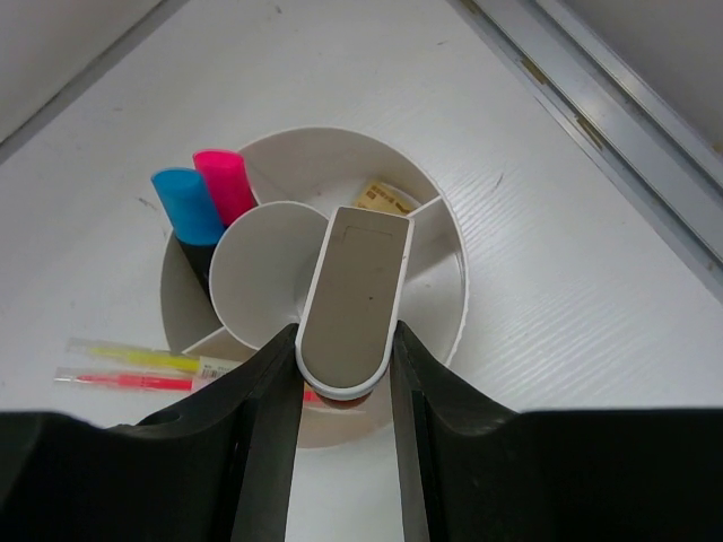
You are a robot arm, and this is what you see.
**Taking depth into account, what's the distance between the point at (210, 61) and the point at (31, 81), in cm? Write numbers in words.**
Sixteen centimetres

**How far does the point at (179, 227) lie from the point of view of this shot, in cm? Write numbers in words.**
Twenty centimetres

**how far the point at (35, 193) from the point at (179, 227)
Answer in cm. Write numbers in words.**
Twenty-five centimetres

**Please tell me the depth of the point at (271, 103) as seen from the camera. Answer in cm. Write numbers in words.**
Thirty-three centimetres

**Can you measure the point at (134, 236) to the point at (271, 103), in cm? Write numbers in words.**
Fourteen centimetres

**What is the depth value of the point at (134, 236), in cm? Write numbers in words.**
Thirty-four centimetres

**Find the depth of the point at (210, 61). Answer in cm. Write numbers in words.**
Thirty-four centimetres

**Camera-to-point at (31, 81) range, in cm? Write numbers in words.**
Thirty-six centimetres

